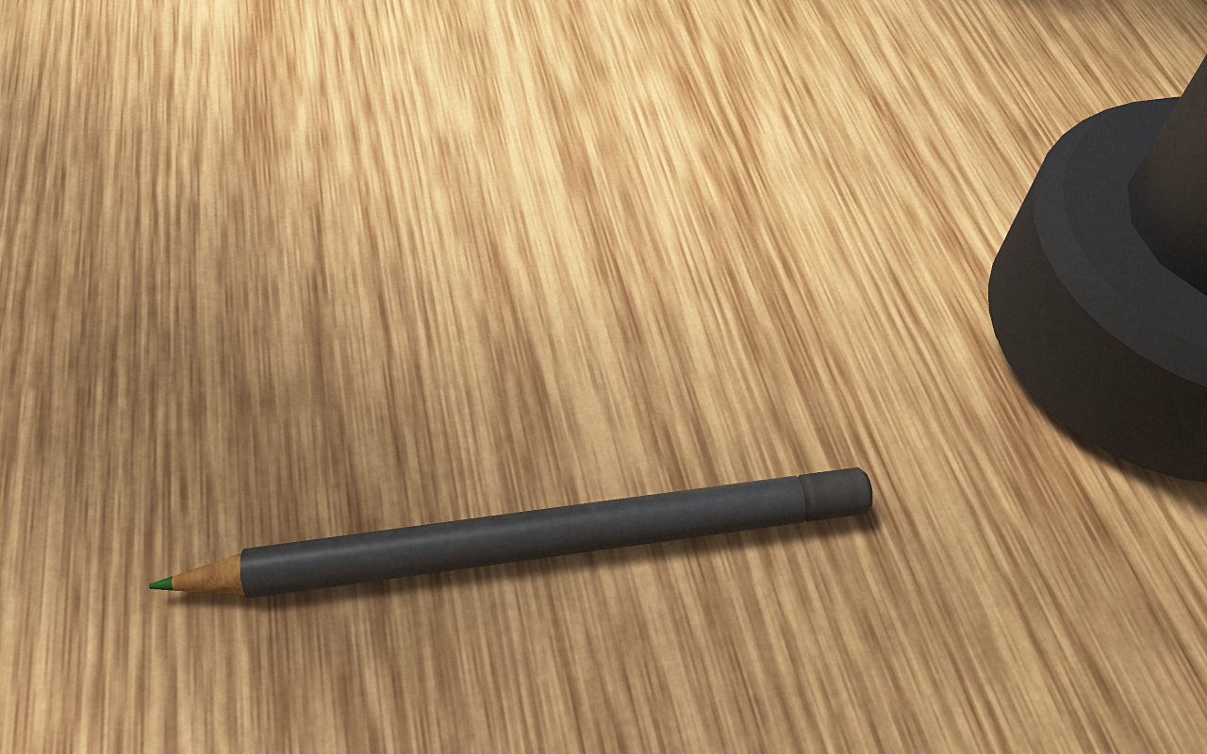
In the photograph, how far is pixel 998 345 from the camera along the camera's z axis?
0.703ft

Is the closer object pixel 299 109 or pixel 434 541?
pixel 434 541

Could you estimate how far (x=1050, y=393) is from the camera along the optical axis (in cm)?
19.8

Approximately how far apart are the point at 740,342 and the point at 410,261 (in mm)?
74

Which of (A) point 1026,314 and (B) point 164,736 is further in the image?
(A) point 1026,314

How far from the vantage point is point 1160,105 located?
0.20m

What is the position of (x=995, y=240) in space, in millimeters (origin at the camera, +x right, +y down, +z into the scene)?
(87, -30, 230)

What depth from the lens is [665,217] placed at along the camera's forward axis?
0.765 ft

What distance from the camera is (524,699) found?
17.4cm

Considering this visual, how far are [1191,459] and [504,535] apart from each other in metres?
0.12

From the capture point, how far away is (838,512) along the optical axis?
0.613 ft

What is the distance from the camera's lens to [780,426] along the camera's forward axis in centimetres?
20.3

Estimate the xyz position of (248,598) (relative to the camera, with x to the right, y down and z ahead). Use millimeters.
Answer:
(-62, 38, 180)

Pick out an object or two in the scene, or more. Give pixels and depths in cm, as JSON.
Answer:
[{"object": "pen", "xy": [530, 534], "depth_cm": 18.1}]

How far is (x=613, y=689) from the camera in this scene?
0.17 m

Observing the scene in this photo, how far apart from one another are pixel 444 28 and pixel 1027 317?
16.2cm

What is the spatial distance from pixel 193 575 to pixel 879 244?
0.15m

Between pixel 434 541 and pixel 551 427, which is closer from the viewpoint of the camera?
pixel 434 541
